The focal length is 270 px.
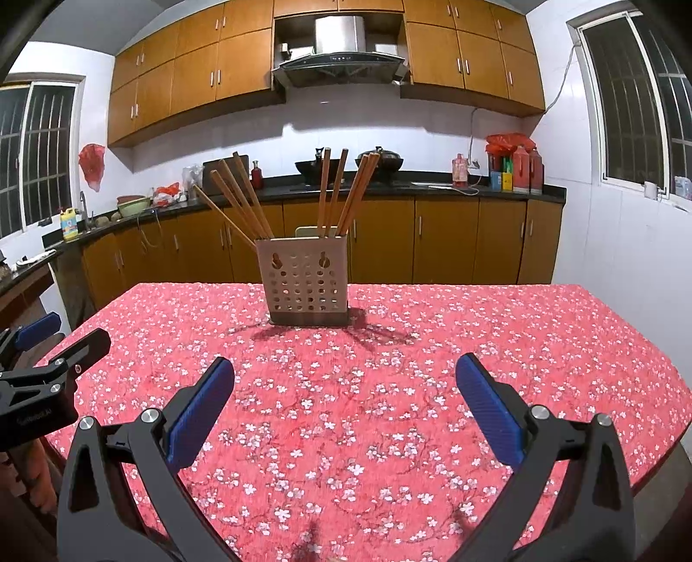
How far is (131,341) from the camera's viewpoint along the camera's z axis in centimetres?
35.2

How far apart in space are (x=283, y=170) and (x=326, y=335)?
1821 millimetres

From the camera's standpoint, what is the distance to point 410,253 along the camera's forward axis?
1552 mm

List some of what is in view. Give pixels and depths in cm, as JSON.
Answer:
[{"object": "table", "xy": [476, 345], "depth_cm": 34.5}]

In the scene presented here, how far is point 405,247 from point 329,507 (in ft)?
4.85

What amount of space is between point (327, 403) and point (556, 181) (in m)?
2.14

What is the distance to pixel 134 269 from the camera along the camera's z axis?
56.89 inches

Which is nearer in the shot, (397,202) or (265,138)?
(397,202)

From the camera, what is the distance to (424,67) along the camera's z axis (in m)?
1.27

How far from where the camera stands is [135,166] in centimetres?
182.1

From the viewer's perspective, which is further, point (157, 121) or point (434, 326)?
point (157, 121)

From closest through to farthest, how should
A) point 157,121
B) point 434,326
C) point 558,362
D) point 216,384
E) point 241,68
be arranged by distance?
1. point 216,384
2. point 558,362
3. point 434,326
4. point 241,68
5. point 157,121

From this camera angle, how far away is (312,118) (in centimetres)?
174.5

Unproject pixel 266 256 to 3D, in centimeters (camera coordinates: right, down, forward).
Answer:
(-11.3, -3.5, 37.2)

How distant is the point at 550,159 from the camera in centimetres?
141.8

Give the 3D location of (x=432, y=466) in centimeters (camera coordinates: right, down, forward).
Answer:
(7.7, 16.5, 18.6)

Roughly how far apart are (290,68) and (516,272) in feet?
6.62

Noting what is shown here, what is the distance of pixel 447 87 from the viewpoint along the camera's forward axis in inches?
52.55
